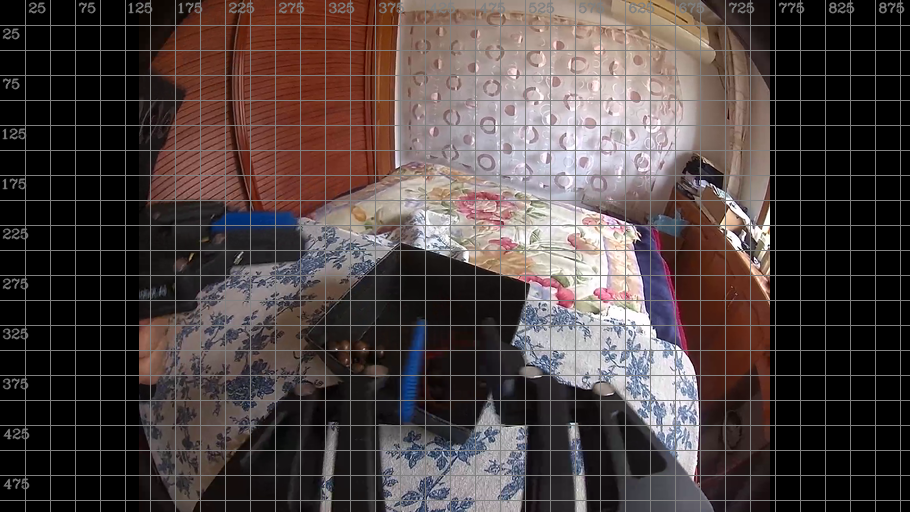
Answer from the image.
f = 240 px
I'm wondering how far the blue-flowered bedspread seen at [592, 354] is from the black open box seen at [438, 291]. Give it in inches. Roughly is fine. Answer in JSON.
{"value_in": 6}
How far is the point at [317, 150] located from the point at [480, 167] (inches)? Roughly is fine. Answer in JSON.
{"value_in": 55}
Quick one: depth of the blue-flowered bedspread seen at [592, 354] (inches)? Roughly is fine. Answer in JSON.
{"value_in": 8}
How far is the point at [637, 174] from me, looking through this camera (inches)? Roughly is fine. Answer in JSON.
{"value_in": 53}
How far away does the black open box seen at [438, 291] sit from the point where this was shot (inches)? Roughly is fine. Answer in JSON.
{"value_in": 9}
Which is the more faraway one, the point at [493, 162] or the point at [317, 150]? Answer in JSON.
{"value": "point at [493, 162]"}
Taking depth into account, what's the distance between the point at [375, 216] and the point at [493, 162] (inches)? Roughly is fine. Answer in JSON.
{"value_in": 53}
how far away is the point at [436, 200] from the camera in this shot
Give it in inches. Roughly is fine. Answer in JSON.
{"value_in": 43}
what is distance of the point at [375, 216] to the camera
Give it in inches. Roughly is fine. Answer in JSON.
{"value_in": 35}
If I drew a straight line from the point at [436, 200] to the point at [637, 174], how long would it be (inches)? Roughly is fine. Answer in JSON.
{"value_in": 61}
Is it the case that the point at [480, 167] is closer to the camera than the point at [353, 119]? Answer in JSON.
{"value": false}
